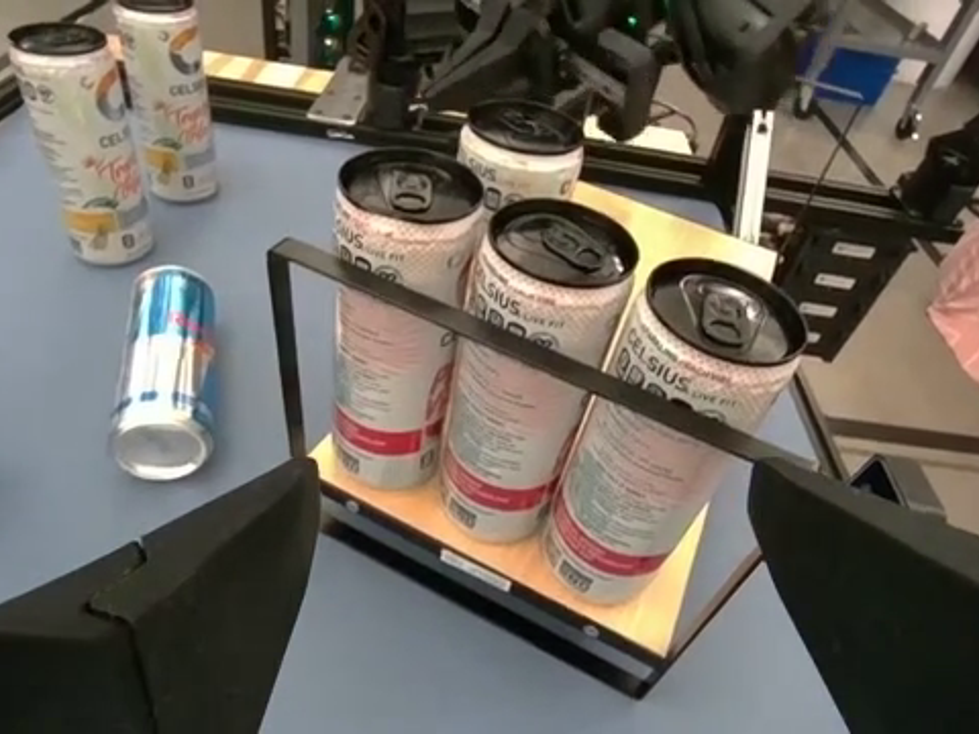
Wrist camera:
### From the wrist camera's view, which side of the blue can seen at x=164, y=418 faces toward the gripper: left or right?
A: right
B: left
A

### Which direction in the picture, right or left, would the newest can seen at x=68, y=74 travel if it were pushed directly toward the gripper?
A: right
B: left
A

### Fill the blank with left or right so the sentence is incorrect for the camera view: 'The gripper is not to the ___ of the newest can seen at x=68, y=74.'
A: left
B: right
B

